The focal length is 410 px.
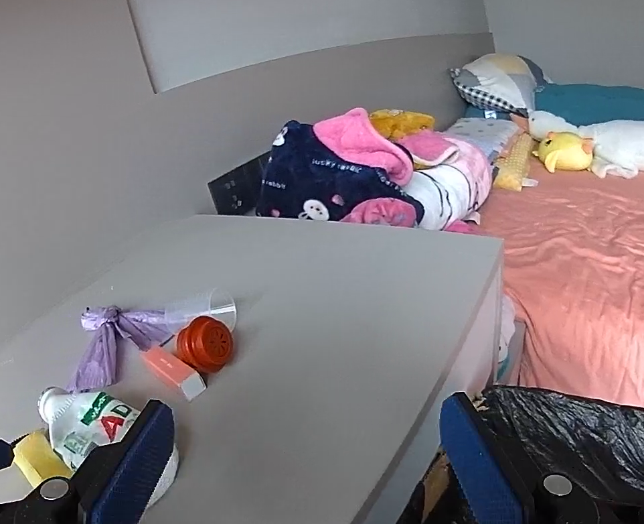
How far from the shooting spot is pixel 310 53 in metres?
0.876

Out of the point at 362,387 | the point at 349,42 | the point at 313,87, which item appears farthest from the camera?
the point at 349,42

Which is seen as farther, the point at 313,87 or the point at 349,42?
the point at 349,42

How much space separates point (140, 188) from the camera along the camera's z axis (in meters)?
0.588

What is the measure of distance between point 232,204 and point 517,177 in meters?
0.922

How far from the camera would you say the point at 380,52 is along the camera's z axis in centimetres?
113.3

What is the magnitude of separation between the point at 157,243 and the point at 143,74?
10.79 inches

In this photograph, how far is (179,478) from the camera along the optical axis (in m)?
0.227

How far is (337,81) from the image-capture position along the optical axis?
0.968 metres

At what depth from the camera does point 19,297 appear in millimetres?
443

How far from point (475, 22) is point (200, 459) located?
2.591 metres

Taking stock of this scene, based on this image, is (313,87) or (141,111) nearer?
(141,111)

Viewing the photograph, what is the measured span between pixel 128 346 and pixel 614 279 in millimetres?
888

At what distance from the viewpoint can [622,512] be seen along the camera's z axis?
0.212 ft

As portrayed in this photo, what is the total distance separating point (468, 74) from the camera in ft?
5.344

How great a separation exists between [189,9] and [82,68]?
237mm

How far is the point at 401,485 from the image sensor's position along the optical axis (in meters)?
0.232

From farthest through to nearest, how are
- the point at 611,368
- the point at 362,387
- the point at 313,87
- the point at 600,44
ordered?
the point at 600,44 > the point at 313,87 > the point at 611,368 > the point at 362,387

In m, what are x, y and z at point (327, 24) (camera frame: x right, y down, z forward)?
(0.019, -0.603, 0.919)

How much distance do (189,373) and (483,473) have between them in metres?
0.252

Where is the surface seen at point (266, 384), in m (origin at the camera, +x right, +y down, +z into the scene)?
(-0.041, 0.090, 0.292)

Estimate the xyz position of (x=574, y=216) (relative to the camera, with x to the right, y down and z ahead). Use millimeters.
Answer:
(683, -135, 959)

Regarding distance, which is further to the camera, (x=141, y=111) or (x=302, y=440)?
(x=141, y=111)
